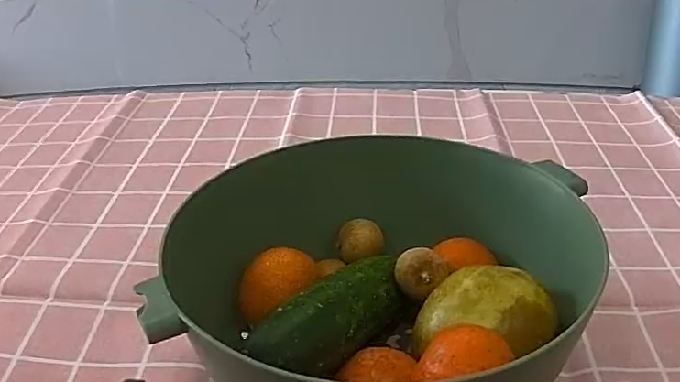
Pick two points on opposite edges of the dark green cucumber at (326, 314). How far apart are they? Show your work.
Physical size ≈ 3.4 cm
Opposite edges: (307, 286), (353, 353)
Size in the image = √((353 - 307)² + (353 - 286)²) = 81 px
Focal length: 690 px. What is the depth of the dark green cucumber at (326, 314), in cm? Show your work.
Distance = focal length · physical size / size in the image = 690 · 3.4 / 81 = 29.0 cm
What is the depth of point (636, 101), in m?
0.65
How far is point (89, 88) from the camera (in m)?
1.81
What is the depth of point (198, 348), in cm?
24.3
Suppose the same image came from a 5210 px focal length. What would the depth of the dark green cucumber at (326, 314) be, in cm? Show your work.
Distance = focal length · physical size / size in the image = 5210 · 3.4 / 81 = 218.7 cm
